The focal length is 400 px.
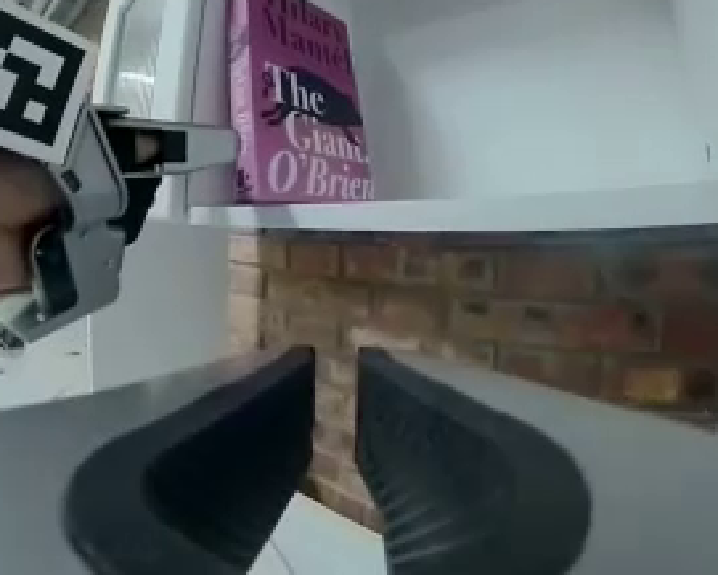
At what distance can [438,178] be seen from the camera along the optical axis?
44.2 cm

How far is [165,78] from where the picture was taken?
0.32 m

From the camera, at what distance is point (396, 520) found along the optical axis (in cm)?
11.1

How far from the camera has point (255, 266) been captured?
0.75 m

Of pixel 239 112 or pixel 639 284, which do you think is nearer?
pixel 239 112

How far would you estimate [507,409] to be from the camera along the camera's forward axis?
8.4 centimetres

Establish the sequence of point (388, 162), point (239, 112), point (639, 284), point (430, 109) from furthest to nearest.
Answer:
point (388, 162), point (430, 109), point (639, 284), point (239, 112)

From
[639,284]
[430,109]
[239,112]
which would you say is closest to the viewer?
[239,112]

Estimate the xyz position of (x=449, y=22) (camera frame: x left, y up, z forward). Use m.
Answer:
(-0.112, 0.303, 0.394)

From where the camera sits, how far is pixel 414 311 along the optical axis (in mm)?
554

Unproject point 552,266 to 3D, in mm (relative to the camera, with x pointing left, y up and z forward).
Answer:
(-216, 16, 435)

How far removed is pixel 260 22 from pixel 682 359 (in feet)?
1.76

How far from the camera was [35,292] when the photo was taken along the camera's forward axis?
18.0 cm

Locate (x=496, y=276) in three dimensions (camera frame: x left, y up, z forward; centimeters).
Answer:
(-16.4, 0.8, 47.7)

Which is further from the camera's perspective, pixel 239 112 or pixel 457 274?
pixel 457 274

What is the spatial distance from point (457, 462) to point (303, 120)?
13.13 inches

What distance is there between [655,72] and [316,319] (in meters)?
0.57

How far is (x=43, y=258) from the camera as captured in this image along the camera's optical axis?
0.17 m

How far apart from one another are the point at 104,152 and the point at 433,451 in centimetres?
18.2

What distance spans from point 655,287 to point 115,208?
0.47 meters

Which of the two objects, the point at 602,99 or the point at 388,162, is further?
the point at 388,162

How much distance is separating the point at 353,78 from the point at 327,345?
41.5 centimetres

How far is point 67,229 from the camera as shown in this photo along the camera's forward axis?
169 mm
